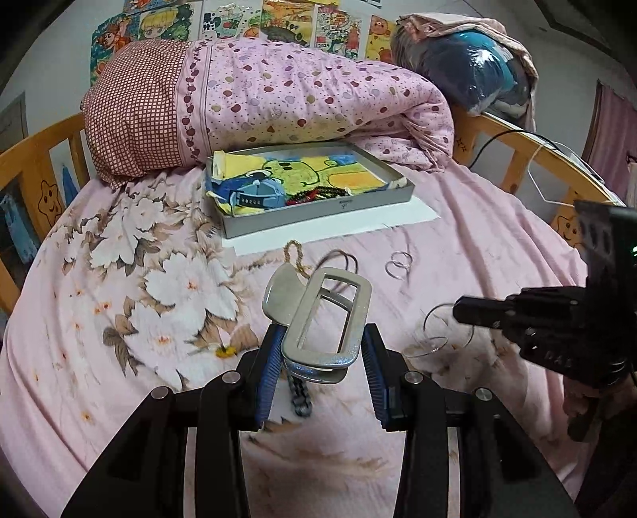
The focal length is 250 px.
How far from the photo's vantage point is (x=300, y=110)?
419 millimetres

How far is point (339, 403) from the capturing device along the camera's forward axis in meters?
0.175

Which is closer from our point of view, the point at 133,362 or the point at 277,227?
the point at 133,362

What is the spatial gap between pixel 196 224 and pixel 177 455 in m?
0.310

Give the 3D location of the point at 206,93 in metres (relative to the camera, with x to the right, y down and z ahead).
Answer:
(-0.227, -0.350, 0.356)

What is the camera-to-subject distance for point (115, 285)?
8.81 inches

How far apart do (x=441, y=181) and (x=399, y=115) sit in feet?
0.702

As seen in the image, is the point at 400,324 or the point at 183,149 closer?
the point at 400,324

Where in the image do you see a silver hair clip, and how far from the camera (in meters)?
(325, 315), 0.241 meters

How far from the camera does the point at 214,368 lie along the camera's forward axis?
0.181 meters

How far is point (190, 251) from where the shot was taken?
11.14 inches

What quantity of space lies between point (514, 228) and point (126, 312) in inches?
26.56

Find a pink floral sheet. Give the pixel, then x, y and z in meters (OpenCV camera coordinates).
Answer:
(159, 299), at (-0.175, 0.034, 0.224)

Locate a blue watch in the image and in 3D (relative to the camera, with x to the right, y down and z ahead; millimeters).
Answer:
(255,195), at (-90, -102, 324)

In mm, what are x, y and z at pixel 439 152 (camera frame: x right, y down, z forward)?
(318, -308, 541)

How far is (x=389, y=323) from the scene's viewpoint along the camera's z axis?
243mm

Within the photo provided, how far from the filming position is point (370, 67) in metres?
0.447

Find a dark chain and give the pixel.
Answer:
(299, 395)

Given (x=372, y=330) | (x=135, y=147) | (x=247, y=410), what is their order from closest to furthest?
(x=247, y=410) → (x=372, y=330) → (x=135, y=147)

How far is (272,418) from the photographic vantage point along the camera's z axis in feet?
0.518

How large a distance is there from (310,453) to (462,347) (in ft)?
0.612

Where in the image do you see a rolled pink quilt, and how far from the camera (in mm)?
[299, 96], 405 mm
